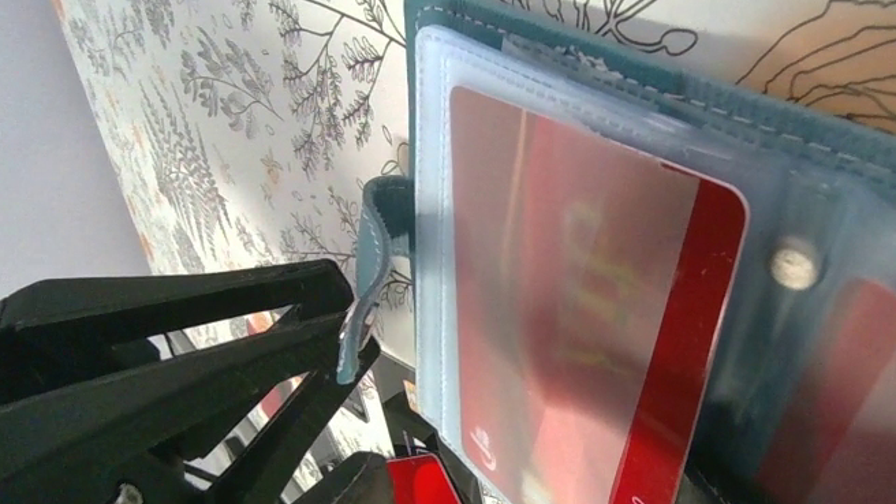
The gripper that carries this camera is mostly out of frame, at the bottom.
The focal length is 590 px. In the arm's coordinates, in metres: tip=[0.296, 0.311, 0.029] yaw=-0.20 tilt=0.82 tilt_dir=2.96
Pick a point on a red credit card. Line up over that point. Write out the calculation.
Red credit card: pixel (600, 234)
Spot straight below the gripper: (576, 453)
Gap right in the picture ≈ 0.003 m
Gap up in the picture ≈ 0.041 m
Picture right, in the arm's axes = (cos(yaw), sin(yaw)) = (cos(-0.20), sin(-0.20)) = (0.980, -0.199)
Picture up, in the arm's axes = (-sin(yaw), cos(yaw)) = (0.199, 0.980)
Move = gap right × picture right + gap up × picture up = 0.003 × (0.980, -0.199) + 0.041 × (0.199, 0.980) = (0.011, 0.040) m
New position = tip + move = (0.296, 0.311) + (0.011, 0.040) = (0.307, 0.351) m
Length of the move = √(0.011² + 0.040²) = 0.041 m
Lined up before moving (within 0.02 m)? 0.041 ≥ 0.02, so no
